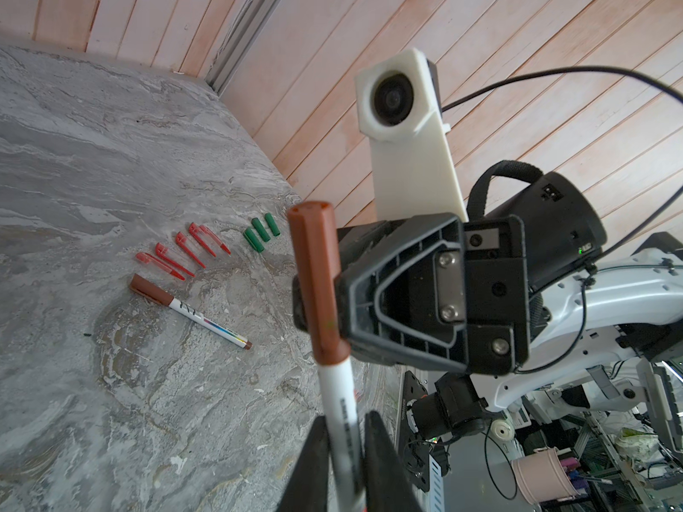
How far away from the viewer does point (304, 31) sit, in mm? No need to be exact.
640 millimetres
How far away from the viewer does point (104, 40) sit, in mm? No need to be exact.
465 millimetres
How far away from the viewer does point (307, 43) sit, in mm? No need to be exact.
648 millimetres
